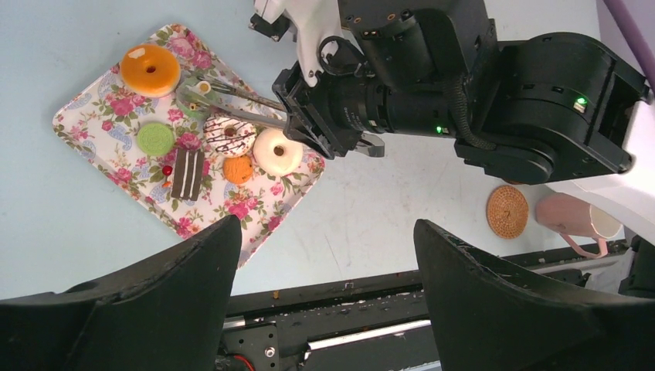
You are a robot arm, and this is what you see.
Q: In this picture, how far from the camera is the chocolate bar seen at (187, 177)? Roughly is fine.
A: It's 43 cm away.
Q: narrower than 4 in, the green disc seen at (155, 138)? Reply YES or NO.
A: YES
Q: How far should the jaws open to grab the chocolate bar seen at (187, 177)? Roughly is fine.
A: Close to 3 cm.
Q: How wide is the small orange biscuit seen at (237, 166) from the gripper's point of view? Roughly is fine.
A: Around 4 cm across.
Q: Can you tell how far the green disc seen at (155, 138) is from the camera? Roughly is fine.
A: I'd estimate 43 cm.
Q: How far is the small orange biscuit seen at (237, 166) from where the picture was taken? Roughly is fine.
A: Approximately 46 cm.
